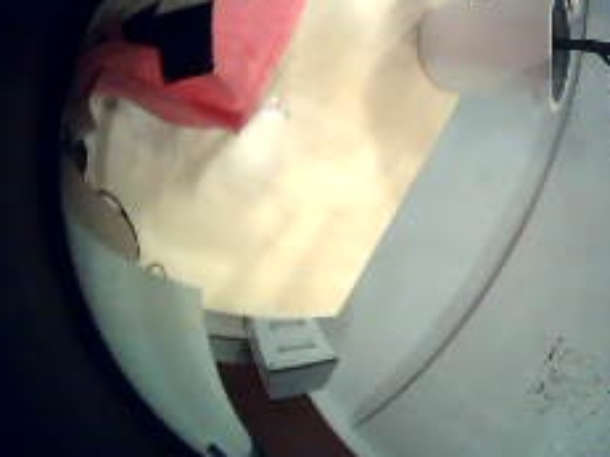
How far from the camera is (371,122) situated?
257mm

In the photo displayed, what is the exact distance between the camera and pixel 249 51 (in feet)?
0.571

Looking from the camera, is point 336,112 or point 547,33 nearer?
point 547,33

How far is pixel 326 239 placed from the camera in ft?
1.176

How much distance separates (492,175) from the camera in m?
0.479

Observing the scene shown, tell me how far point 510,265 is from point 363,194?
23.17 inches

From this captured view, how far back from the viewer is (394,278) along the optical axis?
2.902 feet

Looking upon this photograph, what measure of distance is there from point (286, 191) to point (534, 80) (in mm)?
349

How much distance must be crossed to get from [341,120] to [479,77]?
205 millimetres

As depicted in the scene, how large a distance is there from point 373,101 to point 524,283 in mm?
714

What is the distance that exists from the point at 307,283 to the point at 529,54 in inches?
19.18

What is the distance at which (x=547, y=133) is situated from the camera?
0.848 feet

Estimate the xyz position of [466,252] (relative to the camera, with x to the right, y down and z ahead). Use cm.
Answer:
(56.0, 13.0, 58.1)

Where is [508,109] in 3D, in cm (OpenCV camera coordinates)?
(75.7, -44.7, 38.6)

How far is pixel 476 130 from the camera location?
52.8 centimetres

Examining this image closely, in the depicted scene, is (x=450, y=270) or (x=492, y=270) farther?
(x=450, y=270)

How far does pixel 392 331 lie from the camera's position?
877 millimetres

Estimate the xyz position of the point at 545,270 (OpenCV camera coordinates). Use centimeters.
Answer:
(67.1, 21.5, 31.7)

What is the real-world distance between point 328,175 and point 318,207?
53mm

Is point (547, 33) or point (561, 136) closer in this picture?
point (547, 33)

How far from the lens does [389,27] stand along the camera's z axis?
17.2cm
